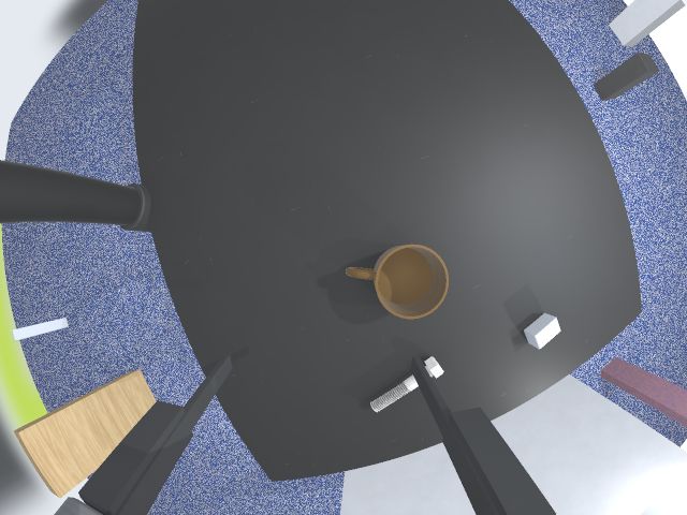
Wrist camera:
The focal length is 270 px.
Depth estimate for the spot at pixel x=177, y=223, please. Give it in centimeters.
Depth: 40.5 centimetres.
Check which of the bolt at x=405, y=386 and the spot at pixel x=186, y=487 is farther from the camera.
The spot at pixel x=186, y=487 is further.
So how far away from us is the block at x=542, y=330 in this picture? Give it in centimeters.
32.8 centimetres or so.
